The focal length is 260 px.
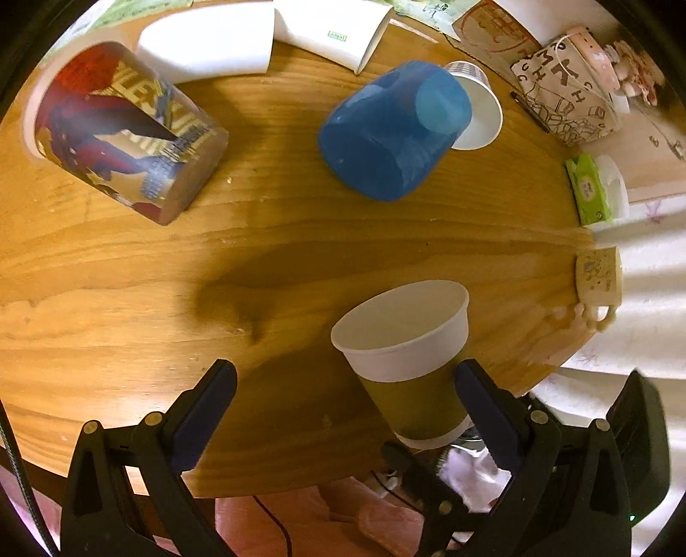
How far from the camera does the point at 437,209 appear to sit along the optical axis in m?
0.188

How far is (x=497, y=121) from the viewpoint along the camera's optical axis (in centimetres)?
15.1

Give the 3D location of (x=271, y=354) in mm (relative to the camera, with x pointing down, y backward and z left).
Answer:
(39, -141, 41)

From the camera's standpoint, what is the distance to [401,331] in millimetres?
107

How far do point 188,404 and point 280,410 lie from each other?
76mm

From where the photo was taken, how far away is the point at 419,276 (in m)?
0.179

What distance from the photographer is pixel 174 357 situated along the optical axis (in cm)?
12.1

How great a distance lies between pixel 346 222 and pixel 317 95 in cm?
10.4

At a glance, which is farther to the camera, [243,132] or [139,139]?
[243,132]

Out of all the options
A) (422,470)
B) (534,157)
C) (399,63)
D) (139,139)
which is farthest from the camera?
(534,157)

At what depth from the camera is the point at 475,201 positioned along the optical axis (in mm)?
206

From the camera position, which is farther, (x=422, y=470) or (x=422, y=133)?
(x=422, y=133)

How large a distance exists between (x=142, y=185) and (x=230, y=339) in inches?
3.60

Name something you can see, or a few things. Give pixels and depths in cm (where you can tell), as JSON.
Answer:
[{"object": "patterned bag", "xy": [565, 99]}, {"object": "patterned cup", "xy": [476, 115], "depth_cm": 15.7}, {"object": "blue cup", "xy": [386, 133], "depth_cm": 11.7}, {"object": "wooden table", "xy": [128, 279], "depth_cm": 11.2}, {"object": "comic-print cup", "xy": [124, 128]}]

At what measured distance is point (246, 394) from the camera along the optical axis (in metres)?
0.135

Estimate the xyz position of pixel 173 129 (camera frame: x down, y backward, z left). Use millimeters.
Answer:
(-62, -74, 67)

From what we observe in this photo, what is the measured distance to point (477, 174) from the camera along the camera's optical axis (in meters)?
0.211
